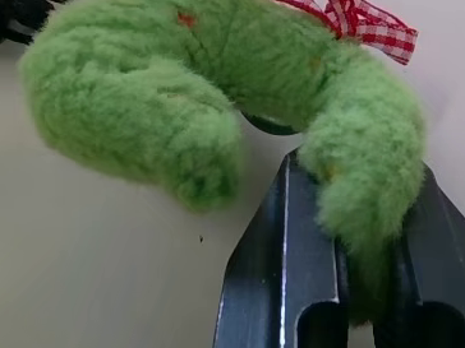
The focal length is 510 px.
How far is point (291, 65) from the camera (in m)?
0.091
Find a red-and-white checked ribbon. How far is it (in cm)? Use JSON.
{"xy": [341, 9], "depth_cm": 9.7}
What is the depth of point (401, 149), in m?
0.071
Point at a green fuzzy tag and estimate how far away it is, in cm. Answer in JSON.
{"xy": [212, 102], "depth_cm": 7.5}
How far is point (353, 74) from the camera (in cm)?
8.7
